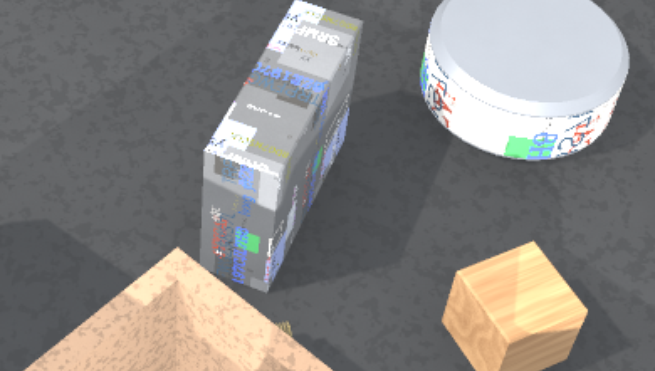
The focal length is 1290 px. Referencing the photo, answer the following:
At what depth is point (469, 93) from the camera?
0.532m

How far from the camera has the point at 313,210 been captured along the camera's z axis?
0.524 m

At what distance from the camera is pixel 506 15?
558 millimetres

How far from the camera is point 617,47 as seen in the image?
55.2cm

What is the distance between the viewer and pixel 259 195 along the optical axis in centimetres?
45.4
